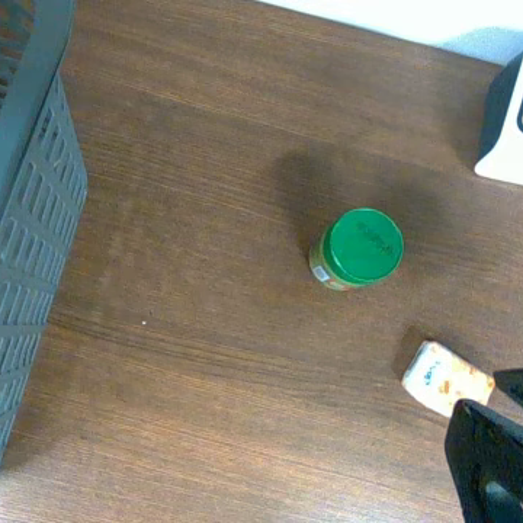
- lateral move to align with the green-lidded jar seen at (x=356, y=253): right by 4.8 inches
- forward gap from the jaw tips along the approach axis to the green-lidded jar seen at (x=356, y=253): 12.2 inches
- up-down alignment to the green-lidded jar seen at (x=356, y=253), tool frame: down by 4.1 inches
